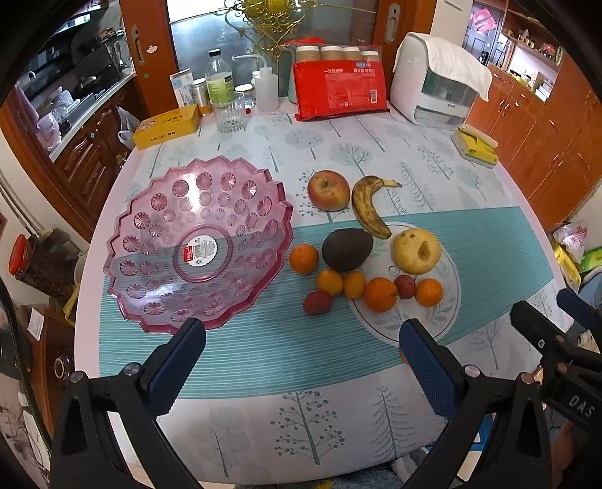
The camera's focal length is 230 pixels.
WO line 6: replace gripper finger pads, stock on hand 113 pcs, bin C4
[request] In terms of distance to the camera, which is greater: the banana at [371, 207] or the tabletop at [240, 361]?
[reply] the banana
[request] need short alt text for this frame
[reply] Fruit and pink bowl on a kitchen table
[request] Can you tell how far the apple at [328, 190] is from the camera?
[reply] 330 millimeters
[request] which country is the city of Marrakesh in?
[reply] Marrakesh is in Morocco.
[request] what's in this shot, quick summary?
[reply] A gripper's-eye view of a kitchen table with a tree-print cloth, assorted fruit around a clear plate, an empty pink bowl, and bottles and packages along the far side.
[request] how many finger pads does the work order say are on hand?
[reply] The work order lists 113 pcs on hand.
